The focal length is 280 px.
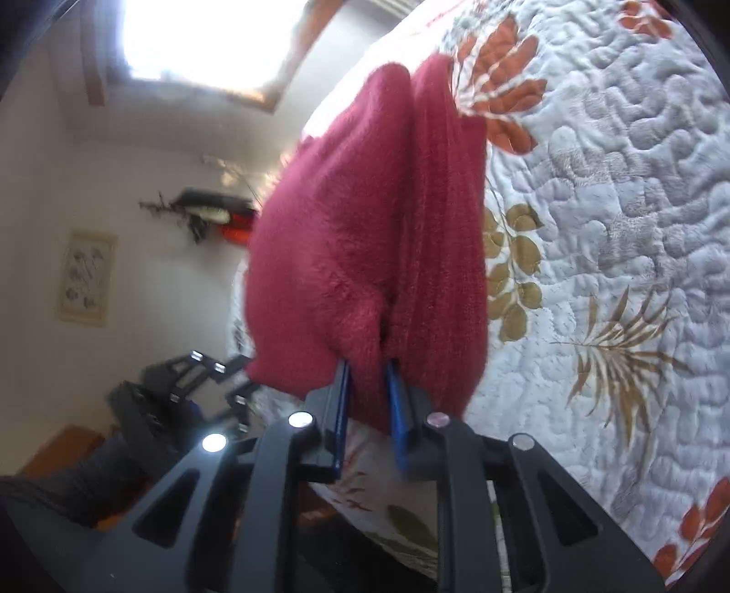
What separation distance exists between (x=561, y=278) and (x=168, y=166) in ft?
10.474

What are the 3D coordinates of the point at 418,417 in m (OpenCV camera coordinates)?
(0.016, 0.039, 0.085)

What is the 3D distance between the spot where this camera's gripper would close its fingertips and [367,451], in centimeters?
10.4

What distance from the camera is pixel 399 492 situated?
0.165 meters

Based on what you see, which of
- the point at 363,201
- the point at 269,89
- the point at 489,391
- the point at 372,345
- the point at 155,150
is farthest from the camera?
the point at 155,150

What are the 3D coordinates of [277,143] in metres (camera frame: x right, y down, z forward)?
(-0.864, -1.482, 2.265)

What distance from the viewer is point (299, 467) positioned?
67 mm

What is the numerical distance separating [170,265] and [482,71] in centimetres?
282.2

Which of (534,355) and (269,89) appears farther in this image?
(269,89)

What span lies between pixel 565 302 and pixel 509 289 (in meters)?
0.040

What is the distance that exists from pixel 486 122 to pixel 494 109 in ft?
0.042

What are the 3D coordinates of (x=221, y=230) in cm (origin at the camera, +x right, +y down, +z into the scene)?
(-143.1, -66.4, 238.9)

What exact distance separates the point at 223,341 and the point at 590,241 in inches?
113.61

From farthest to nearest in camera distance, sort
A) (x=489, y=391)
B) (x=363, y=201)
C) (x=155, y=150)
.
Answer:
(x=155, y=150)
(x=489, y=391)
(x=363, y=201)

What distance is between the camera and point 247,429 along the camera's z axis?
0.847 feet

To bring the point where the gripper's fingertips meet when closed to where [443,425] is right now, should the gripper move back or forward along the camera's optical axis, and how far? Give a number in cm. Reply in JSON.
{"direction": "back", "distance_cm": 5.2}

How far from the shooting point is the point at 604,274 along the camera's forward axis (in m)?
0.125

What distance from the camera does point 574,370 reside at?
0.137 meters

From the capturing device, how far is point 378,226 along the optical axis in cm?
13.9

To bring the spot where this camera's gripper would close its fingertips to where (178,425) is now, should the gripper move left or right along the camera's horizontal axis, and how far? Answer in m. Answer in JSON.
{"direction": "left", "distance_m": 0.162}

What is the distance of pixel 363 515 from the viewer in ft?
0.625

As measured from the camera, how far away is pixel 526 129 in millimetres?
143

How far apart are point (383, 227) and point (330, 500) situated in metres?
0.262

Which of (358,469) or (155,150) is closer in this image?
(358,469)

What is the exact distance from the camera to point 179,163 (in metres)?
2.137

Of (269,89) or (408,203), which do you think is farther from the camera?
(269,89)

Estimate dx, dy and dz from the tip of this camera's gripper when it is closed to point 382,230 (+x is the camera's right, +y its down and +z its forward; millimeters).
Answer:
(6, -71, 9)
